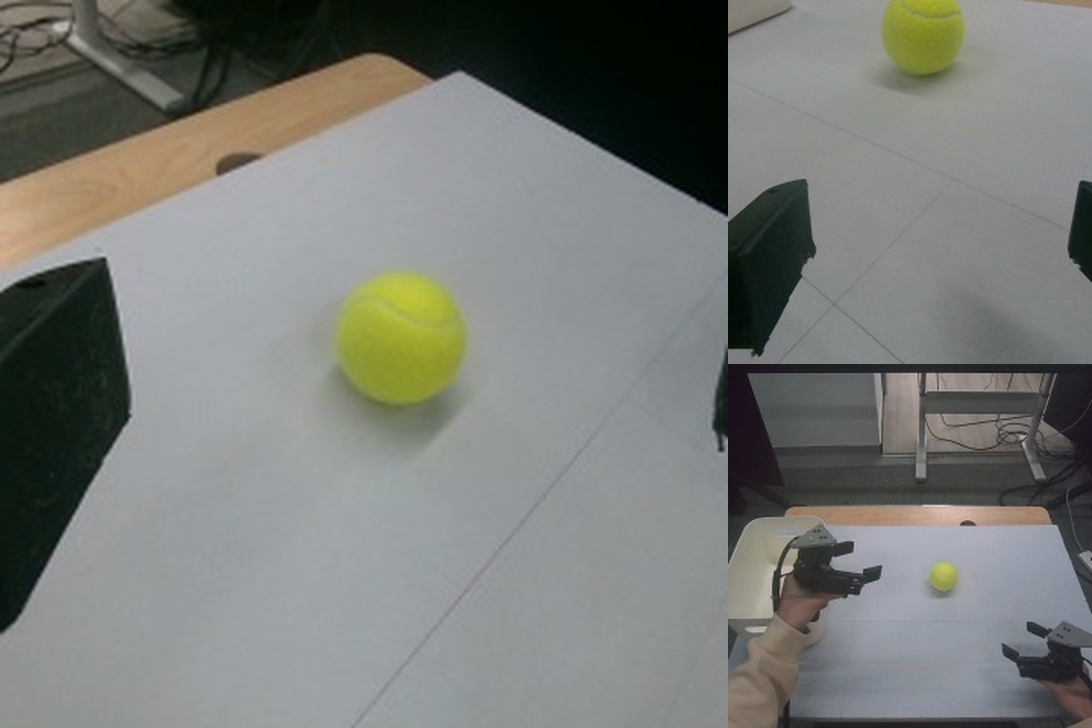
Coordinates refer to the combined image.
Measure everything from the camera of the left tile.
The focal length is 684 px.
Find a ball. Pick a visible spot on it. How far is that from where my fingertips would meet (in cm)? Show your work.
Where the fingertips would meet: pixel (409, 322), depth ≈ 10.8 cm
Ball: pixel (400, 340), depth ≈ 31.9 cm
Forward = object depth - fingertip depth = 31.9 - 10.8 = 21.1 cm
Right of the fingertips ≈ 0.5 cm
Down from the fingertips ≈ -0.1 cm
Straight-line distance = sqrt(forward^2 + right^2 + down^2) = sqrt(21.1^2 + 0.5^2 + (-0.1)^2) = 21.1 cm
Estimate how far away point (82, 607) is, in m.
0.262
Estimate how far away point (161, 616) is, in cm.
26.6
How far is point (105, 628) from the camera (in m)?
0.259
